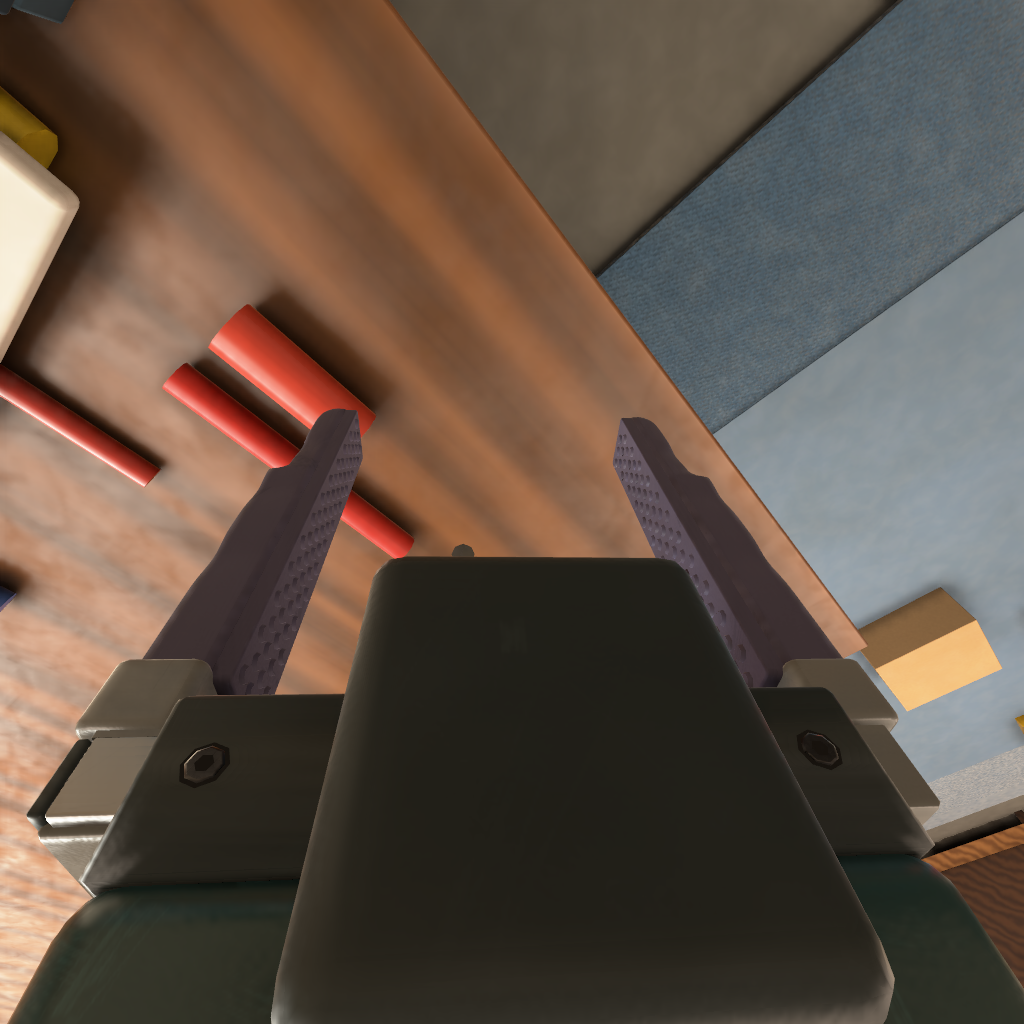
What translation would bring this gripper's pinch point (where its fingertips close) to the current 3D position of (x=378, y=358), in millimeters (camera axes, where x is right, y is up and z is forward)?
(-57, 50, 83)

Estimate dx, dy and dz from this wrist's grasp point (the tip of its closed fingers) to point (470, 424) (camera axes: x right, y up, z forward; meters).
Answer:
(-0.015, 0.022, 0.104)

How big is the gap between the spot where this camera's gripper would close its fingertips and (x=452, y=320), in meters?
0.101

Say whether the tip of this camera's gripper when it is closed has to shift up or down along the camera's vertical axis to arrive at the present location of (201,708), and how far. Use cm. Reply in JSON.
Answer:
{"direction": "down", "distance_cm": 4.6}

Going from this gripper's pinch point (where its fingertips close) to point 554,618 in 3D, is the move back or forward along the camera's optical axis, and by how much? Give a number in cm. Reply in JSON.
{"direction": "back", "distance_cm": 12.2}

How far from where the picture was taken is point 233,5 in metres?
0.180

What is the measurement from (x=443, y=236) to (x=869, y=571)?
145.5cm

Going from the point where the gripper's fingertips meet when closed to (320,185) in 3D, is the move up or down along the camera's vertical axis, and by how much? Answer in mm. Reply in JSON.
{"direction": "up", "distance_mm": 107}

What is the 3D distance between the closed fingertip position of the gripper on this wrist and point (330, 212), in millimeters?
130

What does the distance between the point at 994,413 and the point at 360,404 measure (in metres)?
1.368

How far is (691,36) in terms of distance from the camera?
2.473ft

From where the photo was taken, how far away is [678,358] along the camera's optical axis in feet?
3.247

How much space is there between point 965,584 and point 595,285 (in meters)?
1.623

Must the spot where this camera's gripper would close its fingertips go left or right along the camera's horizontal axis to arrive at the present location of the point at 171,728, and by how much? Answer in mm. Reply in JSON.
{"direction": "left", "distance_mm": 31}

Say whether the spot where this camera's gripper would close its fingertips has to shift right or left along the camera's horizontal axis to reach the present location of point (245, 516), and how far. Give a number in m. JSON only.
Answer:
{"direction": "left", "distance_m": 0.048}

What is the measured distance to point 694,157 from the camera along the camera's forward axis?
2.740 feet

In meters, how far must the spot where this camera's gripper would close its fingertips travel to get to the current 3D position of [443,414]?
0.107

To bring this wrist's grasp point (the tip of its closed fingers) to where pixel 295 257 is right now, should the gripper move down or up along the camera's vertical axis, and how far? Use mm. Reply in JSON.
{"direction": "up", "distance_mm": 85}

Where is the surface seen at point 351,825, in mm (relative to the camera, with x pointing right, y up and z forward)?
(-9, -18, 30)

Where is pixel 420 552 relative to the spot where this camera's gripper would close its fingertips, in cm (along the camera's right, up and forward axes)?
(-4.8, -4.8, 14.8)
